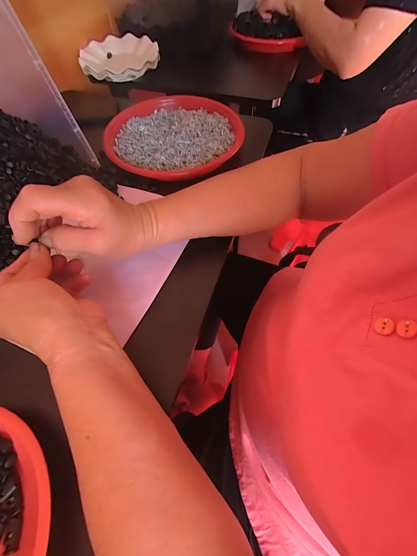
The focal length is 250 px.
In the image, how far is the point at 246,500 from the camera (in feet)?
1.071

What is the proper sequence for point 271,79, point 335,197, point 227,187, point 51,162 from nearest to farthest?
point 335,197 → point 227,187 → point 51,162 → point 271,79

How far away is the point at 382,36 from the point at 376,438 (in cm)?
72.1

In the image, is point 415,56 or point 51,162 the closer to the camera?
point 51,162

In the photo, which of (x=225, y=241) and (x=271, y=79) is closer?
(x=225, y=241)

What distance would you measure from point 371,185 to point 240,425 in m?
0.341

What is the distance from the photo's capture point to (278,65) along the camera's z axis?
2.244ft

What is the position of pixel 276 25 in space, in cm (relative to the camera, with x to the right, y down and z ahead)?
(17.9, -66.2, 65.8)

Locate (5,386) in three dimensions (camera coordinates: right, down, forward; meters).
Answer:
(-0.214, 0.114, 0.265)

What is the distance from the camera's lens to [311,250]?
667 millimetres

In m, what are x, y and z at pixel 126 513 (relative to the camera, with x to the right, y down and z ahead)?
(-0.050, 0.146, 0.155)

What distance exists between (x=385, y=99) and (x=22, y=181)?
80.8 centimetres

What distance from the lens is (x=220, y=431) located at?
41.0 cm

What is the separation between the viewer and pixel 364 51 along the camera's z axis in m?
0.518

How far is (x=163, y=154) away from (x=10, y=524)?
18.25 inches

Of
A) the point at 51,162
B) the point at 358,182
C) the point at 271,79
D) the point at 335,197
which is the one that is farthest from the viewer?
the point at 271,79

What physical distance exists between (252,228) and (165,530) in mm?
292

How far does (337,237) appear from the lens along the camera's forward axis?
24.1 centimetres

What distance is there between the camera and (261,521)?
314 millimetres

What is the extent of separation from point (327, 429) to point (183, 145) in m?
0.436

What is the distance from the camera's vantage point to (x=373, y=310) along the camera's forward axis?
0.186 metres

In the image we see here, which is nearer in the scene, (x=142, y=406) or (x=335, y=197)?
(x=142, y=406)

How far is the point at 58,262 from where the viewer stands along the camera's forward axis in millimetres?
260
